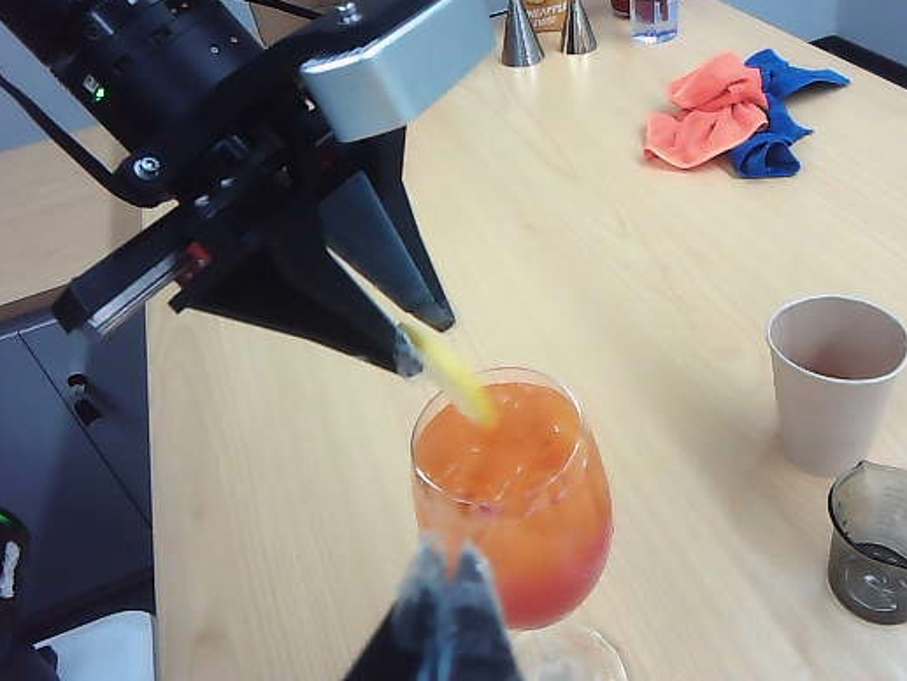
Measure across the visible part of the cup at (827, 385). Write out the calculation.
True size ≈ 6.7 cm
Edge pixels: (776, 392), (896, 376)
Size in pixels = √((896 - 776)² + (392 - 376)²) = 121 px
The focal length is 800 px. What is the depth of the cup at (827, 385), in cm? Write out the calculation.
Distance = focal length · true size / size in pixels = 800 · 6.7 / 121 = 44.3 cm
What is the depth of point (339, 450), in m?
0.56
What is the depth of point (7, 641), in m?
0.36
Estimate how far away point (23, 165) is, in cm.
116.9
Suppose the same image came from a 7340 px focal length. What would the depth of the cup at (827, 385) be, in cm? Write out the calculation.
Distance = focal length · true size / size in pixels = 7340 · 6.7 / 121 = 406.4 cm
